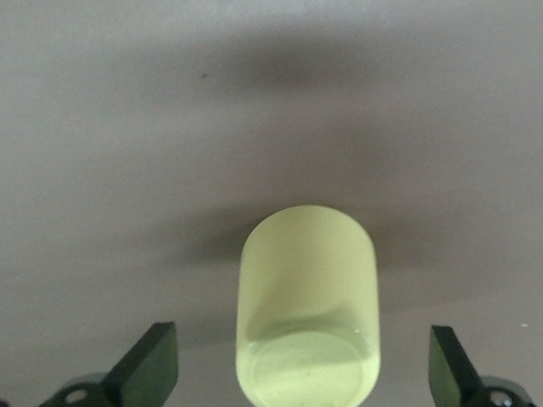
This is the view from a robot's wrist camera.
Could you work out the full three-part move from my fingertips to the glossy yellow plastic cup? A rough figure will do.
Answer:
left: 0 centimetres / up: 1 centimetre / forward: 0 centimetres
